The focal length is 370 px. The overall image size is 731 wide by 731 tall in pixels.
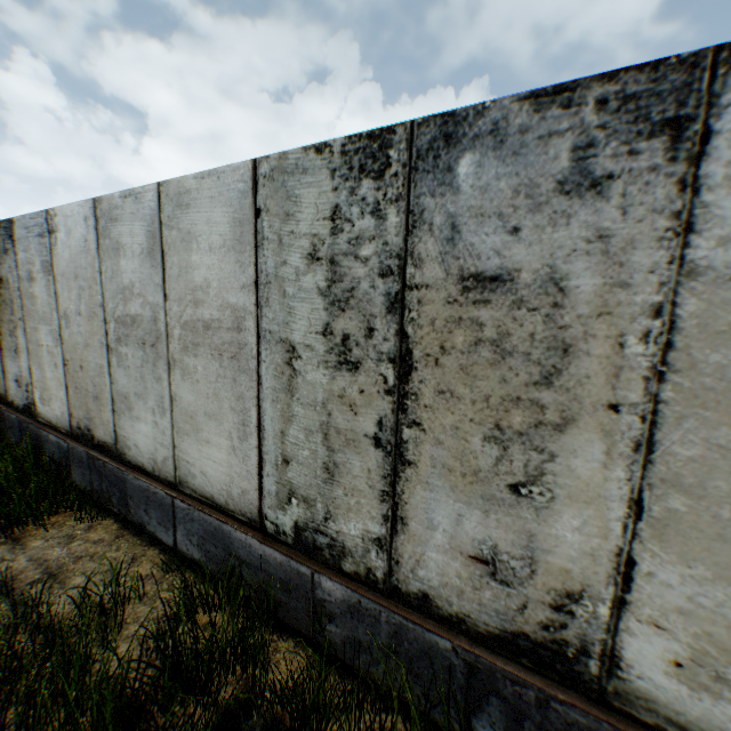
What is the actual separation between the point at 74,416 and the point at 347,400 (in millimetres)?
4465

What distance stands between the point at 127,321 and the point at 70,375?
5.71ft

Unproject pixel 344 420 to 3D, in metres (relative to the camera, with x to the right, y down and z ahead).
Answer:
(-0.14, 0.38, 2.50)

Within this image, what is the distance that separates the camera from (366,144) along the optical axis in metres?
2.15

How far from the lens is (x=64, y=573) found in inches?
146

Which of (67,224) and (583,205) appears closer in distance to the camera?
(583,205)

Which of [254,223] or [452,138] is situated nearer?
[452,138]

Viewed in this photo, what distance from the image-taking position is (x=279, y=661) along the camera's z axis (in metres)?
2.89

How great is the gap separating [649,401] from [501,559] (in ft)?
3.71

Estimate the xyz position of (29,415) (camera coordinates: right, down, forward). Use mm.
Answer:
(-5317, 785, 5777)

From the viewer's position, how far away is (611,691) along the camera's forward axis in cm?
183

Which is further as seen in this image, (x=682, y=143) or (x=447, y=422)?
(x=447, y=422)

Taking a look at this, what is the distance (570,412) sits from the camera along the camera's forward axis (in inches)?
69.6

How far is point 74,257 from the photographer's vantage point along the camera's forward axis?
4.27 metres

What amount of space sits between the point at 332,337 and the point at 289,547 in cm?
178

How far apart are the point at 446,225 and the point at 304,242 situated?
1.00 m

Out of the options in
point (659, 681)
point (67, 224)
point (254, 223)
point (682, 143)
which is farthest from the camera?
point (67, 224)

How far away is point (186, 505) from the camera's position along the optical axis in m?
3.62

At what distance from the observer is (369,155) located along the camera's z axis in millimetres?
2146

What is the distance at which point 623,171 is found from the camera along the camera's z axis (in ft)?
5.08

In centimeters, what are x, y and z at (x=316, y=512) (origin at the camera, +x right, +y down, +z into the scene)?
(-36, 110, 275)

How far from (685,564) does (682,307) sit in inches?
44.2

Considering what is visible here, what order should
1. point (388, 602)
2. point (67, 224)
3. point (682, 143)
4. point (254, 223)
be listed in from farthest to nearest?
1. point (67, 224)
2. point (254, 223)
3. point (388, 602)
4. point (682, 143)
